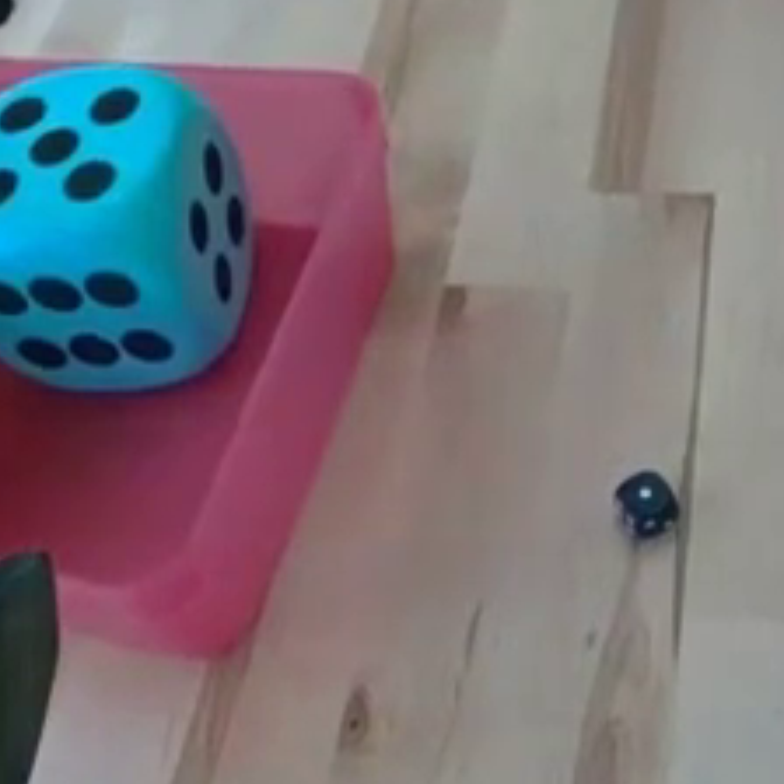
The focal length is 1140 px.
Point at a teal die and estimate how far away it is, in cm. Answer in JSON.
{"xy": [96, 222], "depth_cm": 33.1}
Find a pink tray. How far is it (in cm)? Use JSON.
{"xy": [145, 484], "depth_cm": 37.3}
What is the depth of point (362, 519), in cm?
34.8
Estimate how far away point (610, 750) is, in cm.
29.3
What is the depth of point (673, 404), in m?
0.35
